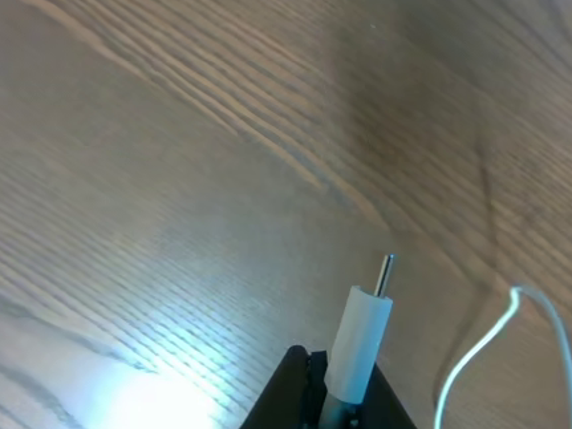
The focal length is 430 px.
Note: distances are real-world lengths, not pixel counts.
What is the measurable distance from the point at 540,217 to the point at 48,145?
15.49 inches

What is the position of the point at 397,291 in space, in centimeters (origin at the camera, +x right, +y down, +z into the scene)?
(8.9, 6.1, 33.7)

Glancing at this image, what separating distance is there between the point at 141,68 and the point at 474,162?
0.901ft

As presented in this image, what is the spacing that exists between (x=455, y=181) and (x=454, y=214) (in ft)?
0.09

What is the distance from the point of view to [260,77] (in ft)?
1.13

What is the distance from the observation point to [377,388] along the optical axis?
0.232 feet

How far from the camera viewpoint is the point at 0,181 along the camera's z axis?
13.40 inches

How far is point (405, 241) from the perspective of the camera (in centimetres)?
33.8

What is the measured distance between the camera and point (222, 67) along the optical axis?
13.56 inches

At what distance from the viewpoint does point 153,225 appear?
339 millimetres

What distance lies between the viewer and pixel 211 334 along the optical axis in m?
0.34

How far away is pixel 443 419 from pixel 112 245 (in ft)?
0.96

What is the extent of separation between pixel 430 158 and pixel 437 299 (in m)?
0.11

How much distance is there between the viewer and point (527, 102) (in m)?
0.34

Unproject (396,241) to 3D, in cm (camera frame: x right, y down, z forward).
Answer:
(8.8, 2.1, 33.8)

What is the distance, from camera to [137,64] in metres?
0.34

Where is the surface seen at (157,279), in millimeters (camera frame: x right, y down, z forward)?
(-96, 49, 337)

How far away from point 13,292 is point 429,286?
31.5cm
